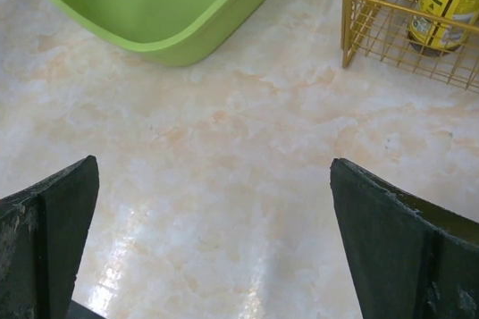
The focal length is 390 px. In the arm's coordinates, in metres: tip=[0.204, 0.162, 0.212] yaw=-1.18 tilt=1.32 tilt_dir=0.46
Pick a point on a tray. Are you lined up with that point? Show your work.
Tray: at (163, 6)
Where the gripper would land, going straight down: (279, 237)
Error right in the picture ≈ -0.120 m
Error up in the picture ≈ 0.265 m
Picture right, in the arm's axes = (cos(yaw), sin(yaw)) = (cos(-1.18), sin(-1.18)) = (0.381, -0.925)
Picture up, in the arm's axes = (-sin(yaw), cos(yaw)) = (0.925, 0.381)
Move = error right · picture right + error up · picture up = -0.120 · (0.381, -0.925) + 0.265 · (0.925, 0.381) = (0.199, 0.212) m
Goal = tip + move = (0.204, 0.162) + (0.199, 0.212) = (0.403, 0.374) m
Distance to move = √(0.199² + 0.212²) = 0.291 m
Lined up (within 0.02 m)? 0.291 ≥ 0.02, so no
